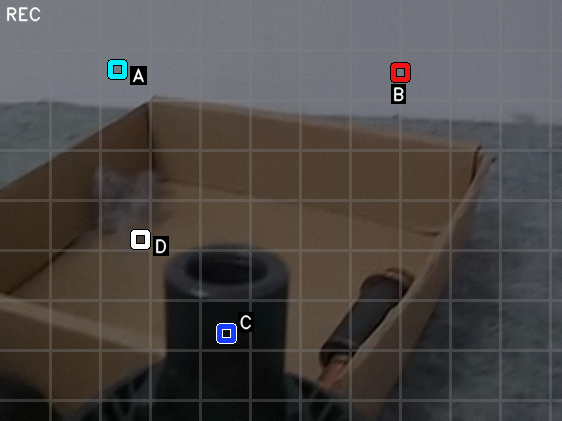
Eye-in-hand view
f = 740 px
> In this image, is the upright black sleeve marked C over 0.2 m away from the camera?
nope
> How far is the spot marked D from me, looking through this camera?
0.31 m
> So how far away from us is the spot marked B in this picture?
0.42 m
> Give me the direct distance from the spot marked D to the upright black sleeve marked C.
0.21 m
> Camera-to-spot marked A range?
0.47 m
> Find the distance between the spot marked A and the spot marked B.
0.18 m
